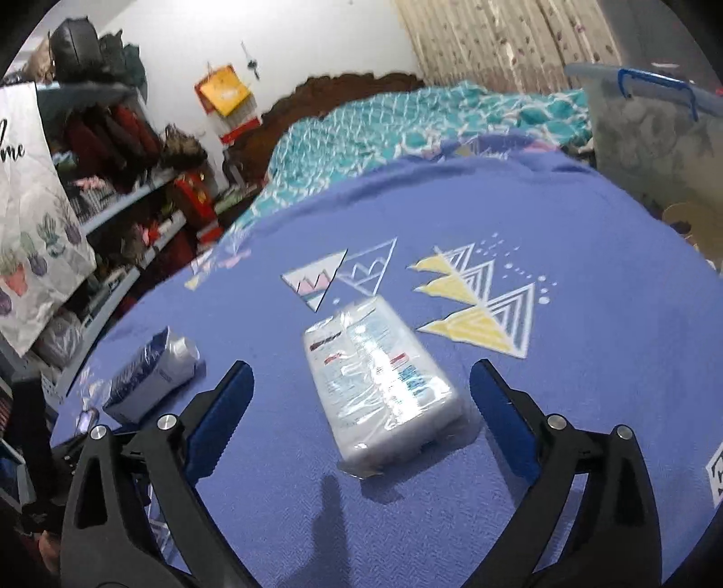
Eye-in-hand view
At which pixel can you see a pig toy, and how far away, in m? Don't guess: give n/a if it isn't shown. n/a
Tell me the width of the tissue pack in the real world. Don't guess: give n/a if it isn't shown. 0.059 meters.
